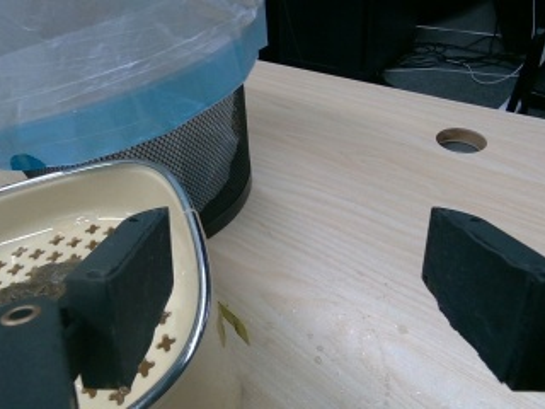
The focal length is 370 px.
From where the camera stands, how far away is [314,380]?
22.7 cm

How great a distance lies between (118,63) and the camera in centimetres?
16.6

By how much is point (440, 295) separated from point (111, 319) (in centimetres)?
7.7

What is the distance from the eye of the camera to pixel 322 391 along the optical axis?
0.223 meters

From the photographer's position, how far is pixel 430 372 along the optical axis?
225mm

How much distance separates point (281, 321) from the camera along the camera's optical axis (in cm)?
26.0

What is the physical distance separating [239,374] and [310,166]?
22.8 centimetres

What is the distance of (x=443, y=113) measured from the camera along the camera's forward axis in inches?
17.66

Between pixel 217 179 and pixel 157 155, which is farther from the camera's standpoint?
pixel 217 179

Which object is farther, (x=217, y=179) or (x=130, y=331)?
(x=217, y=179)

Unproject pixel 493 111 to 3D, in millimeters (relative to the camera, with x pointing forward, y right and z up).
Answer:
(440, 260, 110)

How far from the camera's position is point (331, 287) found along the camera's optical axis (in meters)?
0.277

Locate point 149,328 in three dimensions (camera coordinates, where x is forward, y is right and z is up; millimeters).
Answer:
(83, -28, -28)

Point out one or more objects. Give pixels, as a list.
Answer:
- small leaf scrap (234, 322)

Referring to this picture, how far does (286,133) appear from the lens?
0.449 meters

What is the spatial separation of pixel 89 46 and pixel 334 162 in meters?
0.277

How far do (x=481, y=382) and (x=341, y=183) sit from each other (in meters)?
0.204

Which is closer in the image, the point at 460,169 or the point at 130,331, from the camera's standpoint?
the point at 130,331
